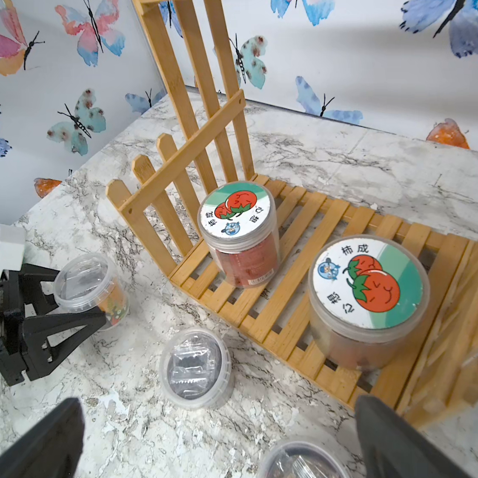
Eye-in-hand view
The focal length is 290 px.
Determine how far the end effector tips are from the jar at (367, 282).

Distance is 17.4cm.

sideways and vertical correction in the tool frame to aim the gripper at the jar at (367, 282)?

To center the jar at (367, 282) on the tool axis, the gripper moves 11.8cm to the right and 2.9cm down.

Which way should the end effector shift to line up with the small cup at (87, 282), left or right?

Left for the small cup at (87, 282).

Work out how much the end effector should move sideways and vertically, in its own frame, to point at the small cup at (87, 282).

Move the gripper 14.0cm to the left and 8.0cm down.

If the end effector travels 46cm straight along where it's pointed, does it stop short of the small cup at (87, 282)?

No.

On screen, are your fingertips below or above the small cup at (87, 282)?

The fingertips appear below the small cup at (87, 282) in the 2D image.

